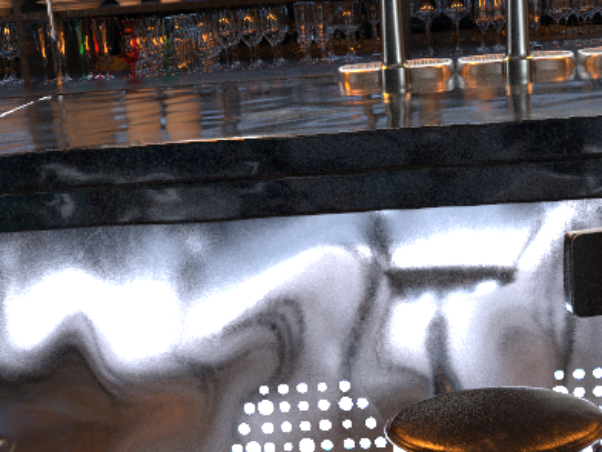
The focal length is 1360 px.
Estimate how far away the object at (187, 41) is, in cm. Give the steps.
Edges: (186, 14), (191, 71)
True size ≈ 22.6 cm
Apparent size = √((191 − 186)² + (71 − 14)²) = 57 px
Depth = focal length × true size / apparent size = 1360 × 22.6 / 57 = 539.2 cm
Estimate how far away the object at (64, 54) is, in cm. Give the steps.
Edges: (60, 19), (69, 79)
True size ≈ 24.1 cm
Apparent size = √((69 − 60)² + (79 − 19)²) = 61 px
Depth = focal length × true size / apparent size = 1360 × 24.1 / 61 = 537.3 cm
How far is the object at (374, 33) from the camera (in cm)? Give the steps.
Edges: (371, 0), (377, 59)
True size ≈ 23.7 cm
Apparent size = √((377 − 371)² + (59 − 0)²) = 59 px
Depth = focal length × true size / apparent size = 1360 × 23.7 / 59 = 546.3 cm
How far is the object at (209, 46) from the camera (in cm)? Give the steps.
Edges: (202, 15), (214, 69)
True size ≈ 22.0 cm
Apparent size = √((214 − 202)² + (69 − 15)²) = 55 px
Depth = focal length × true size / apparent size = 1360 × 22.0 / 55 = 544.0 cm
